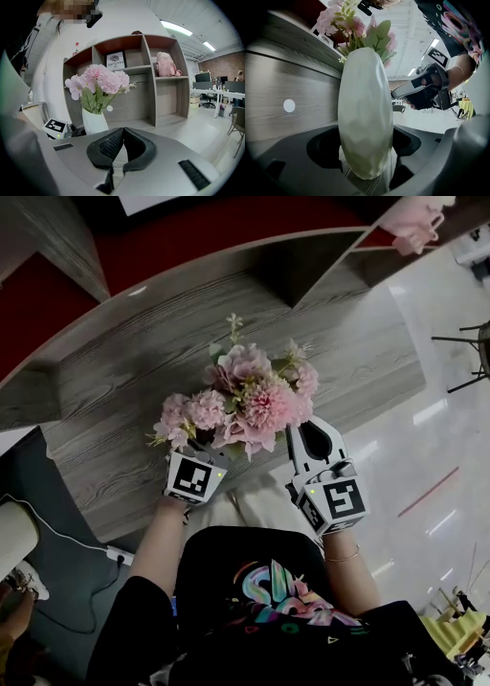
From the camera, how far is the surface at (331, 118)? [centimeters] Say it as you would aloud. thirty-two centimetres
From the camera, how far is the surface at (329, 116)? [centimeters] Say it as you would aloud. thirty-one centimetres
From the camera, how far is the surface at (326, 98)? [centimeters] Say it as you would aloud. thirty centimetres
